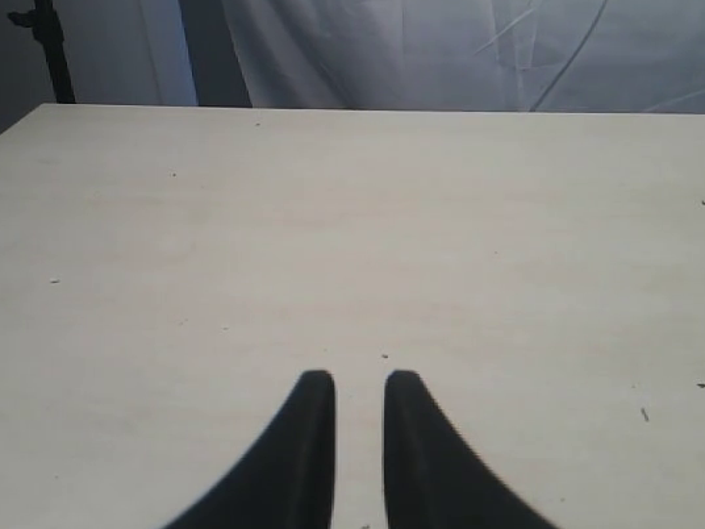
- At which pixel can you see a dark stand, and how far away, in cm?
= (48, 29), 76.4 cm
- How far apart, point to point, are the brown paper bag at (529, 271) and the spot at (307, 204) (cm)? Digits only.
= no brown paper bag in view
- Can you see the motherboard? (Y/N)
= N
